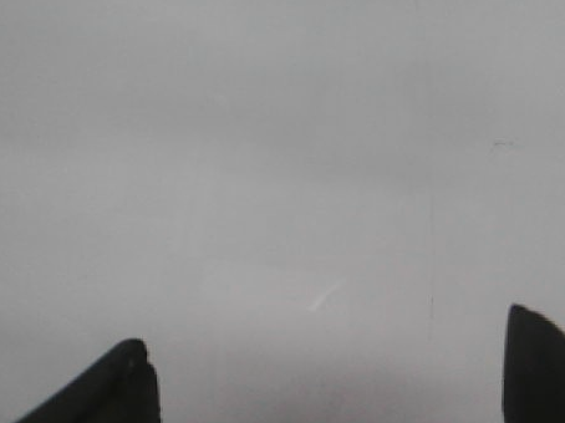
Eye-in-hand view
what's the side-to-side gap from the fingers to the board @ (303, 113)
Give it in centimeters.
1.4 centimetres to the left
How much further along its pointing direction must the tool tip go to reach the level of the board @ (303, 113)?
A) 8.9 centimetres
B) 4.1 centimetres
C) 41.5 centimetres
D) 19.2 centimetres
D
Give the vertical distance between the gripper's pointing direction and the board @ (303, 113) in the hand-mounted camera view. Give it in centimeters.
1.2 centimetres up
